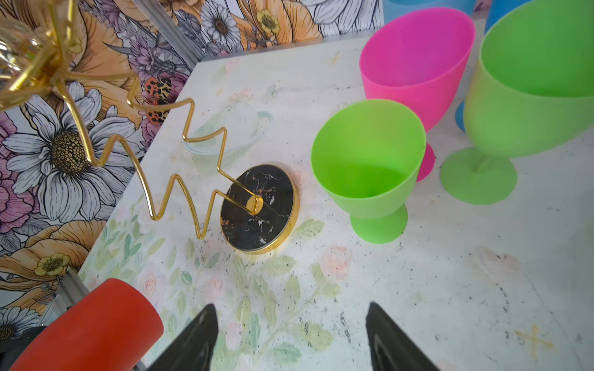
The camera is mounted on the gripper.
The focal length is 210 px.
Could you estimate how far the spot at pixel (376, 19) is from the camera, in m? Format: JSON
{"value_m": 0.438}

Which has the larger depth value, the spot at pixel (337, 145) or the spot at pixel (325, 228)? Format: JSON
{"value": "spot at pixel (325, 228)"}

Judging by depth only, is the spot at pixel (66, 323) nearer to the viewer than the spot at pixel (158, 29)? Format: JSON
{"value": true}

